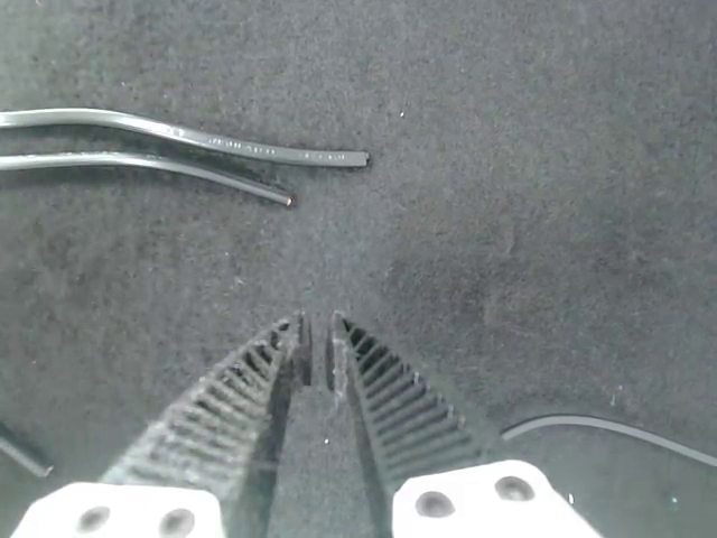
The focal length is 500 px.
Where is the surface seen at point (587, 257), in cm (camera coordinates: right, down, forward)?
(6.6, -0.4, 15.5)

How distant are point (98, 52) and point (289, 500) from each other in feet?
0.495

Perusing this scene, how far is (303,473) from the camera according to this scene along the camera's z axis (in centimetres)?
16.0

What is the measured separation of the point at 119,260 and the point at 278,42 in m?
0.083

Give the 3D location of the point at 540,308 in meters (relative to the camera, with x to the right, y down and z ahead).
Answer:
(0.052, 0.012, 0.156)

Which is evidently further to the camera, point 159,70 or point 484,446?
point 159,70

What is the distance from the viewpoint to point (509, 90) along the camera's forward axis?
0.503 ft

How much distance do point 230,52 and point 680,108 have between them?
0.137 meters

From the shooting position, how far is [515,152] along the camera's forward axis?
0.505 ft

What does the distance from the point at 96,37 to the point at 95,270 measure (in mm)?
71

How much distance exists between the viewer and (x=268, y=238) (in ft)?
0.513

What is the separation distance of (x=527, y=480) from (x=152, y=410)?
12.3 cm

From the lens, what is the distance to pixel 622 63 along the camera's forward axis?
0.153 meters

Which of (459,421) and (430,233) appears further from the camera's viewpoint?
(430,233)

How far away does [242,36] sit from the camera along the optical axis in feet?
0.505

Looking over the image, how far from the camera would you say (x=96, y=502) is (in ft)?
0.247

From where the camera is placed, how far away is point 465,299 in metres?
0.156

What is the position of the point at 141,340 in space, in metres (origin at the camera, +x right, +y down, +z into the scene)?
(-0.072, 0.022, 0.159)

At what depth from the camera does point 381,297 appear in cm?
15.6

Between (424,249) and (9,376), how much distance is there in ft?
0.449

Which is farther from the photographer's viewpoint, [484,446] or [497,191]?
[497,191]
